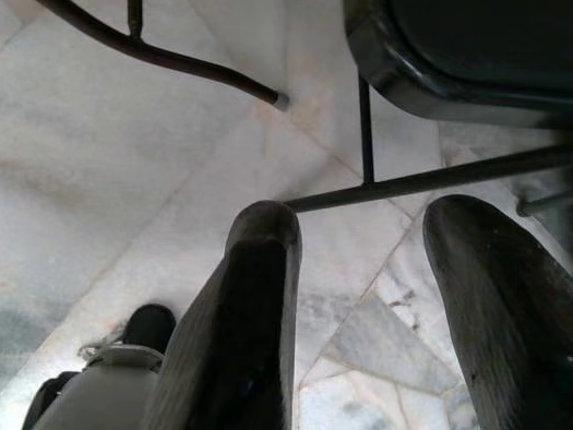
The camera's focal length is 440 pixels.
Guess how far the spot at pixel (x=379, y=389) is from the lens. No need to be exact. around 67 cm
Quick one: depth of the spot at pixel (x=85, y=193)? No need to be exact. around 63 cm
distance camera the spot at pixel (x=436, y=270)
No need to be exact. around 10 cm
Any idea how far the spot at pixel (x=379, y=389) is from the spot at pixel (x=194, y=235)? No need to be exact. around 36 cm
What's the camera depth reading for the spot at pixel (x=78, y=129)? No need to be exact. around 63 cm
